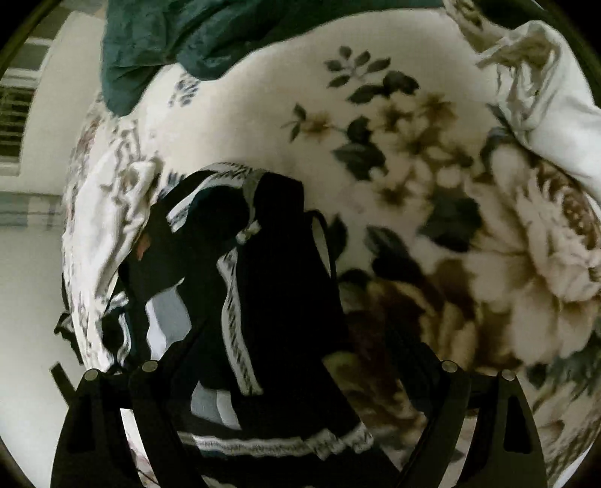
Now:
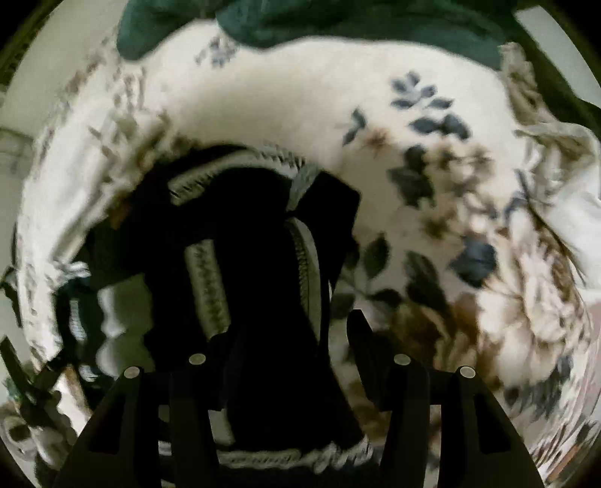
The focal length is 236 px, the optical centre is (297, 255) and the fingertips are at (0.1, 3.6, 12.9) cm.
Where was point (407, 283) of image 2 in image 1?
[372, 260]
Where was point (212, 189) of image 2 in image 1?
[193, 213]
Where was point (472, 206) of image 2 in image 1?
[436, 160]
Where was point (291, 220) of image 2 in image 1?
[254, 224]
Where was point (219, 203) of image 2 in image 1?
[199, 223]
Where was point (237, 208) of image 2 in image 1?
[211, 224]
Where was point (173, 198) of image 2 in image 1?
[171, 227]
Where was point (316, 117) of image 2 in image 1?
[264, 124]
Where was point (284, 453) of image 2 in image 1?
[275, 442]
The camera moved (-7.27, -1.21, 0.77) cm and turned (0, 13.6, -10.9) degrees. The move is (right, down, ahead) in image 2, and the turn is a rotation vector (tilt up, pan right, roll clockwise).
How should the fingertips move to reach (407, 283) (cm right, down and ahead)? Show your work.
In image 1: (372, 260)
Lens distortion: too large to triangulate
Depth by eye ≈ 16.8 cm
Right of the camera ≈ 8.5 cm
Down from the camera ≈ 2.2 cm
Offset = (right, down, depth) − fingertips = (8.5, 2.2, 16.8) − (0.1, 3.6, 12.9) = (8.4, -1.4, 3.9) cm
Between the fingers? no
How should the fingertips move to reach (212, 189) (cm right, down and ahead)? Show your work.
In image 1: (193, 213)
Lens distortion: small
Without the rotation = (193, 213) rotated by (0, -13.6, 10.9) degrees = (129, 179)
Shift in x = 129 − 212 = -83 px
Pixels from centre = 129 − 297 = -168 px
Depth = (focal length × move right − pixels from centre × move ahead) / shift = (236 × (-7.27) − (-168) × 0.77) / (-83) = (-1715.72 − (-129.36)) / (-83) = -1586.36 / (-83) = 19.1 cm
Right of the camera ≈ -7.5 cm
Down from the camera ≈ -5.8 cm
Offset = (right, down, depth) − fingertips = (-7.5, -5.8, 19.1) − (0.1, 3.6, 12.9) = (-7.6, -9.4, 6.2) cm
Between the fingers? no
